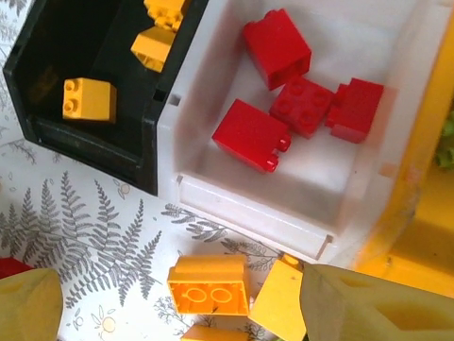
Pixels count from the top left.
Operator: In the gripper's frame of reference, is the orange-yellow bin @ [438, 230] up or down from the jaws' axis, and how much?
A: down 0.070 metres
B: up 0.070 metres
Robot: A
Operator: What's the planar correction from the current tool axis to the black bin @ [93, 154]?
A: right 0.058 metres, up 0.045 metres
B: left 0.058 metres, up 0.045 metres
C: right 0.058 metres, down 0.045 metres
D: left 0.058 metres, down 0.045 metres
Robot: D
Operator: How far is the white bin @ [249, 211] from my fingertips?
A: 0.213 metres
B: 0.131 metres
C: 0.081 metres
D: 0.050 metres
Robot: B
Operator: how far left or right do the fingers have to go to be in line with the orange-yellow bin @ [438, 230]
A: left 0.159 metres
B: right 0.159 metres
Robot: B
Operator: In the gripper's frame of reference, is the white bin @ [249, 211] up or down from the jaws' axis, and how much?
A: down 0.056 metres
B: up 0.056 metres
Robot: A
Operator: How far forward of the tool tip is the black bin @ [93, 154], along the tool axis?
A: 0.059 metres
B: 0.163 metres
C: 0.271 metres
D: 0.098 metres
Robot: B
